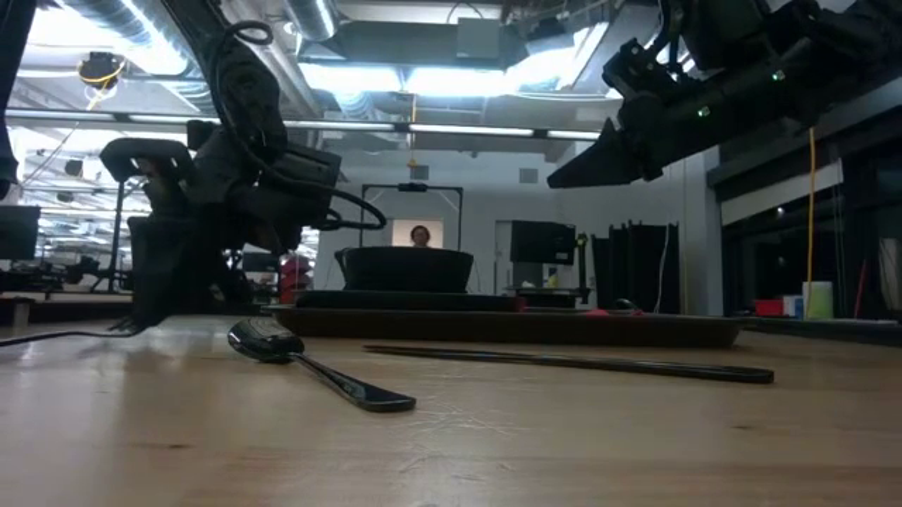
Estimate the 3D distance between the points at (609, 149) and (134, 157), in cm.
37.1
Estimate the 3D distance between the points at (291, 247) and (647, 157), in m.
0.307
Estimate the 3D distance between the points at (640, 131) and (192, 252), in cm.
35.2
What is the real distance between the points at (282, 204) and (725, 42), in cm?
38.7
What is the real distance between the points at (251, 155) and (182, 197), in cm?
9.6
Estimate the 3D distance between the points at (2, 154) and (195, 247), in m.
0.212
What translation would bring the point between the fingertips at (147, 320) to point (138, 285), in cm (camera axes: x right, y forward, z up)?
-1.0, 0.6, 2.5
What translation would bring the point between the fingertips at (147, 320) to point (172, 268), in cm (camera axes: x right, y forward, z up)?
1.1, 1.2, 3.8
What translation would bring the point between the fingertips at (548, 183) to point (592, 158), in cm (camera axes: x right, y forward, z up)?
3.3, -2.9, 1.8
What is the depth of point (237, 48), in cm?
44.1
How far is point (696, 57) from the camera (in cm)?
39.7
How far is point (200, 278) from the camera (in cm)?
37.9
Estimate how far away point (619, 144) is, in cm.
38.8
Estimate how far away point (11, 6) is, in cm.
39.6
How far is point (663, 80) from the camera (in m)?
0.387
